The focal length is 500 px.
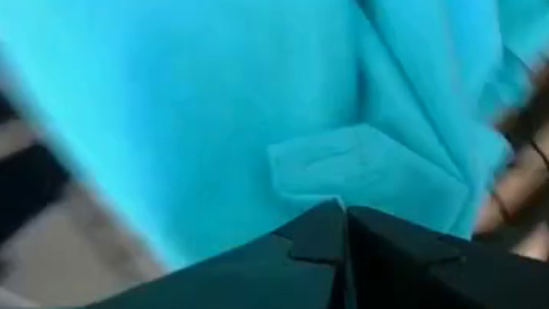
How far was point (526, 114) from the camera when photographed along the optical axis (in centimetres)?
29.8

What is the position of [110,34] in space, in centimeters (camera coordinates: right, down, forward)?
(-5.0, -3.7, 15.4)

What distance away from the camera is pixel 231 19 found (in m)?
0.157

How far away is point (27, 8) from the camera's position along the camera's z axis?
152mm

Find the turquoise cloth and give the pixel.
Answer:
(345, 176)

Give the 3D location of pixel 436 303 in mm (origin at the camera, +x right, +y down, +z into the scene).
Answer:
(19, 18, 60)

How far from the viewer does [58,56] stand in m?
0.154

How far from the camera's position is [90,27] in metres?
0.154

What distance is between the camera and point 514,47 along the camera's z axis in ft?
0.803

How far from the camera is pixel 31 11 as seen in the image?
153 millimetres

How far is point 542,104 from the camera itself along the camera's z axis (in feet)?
0.970
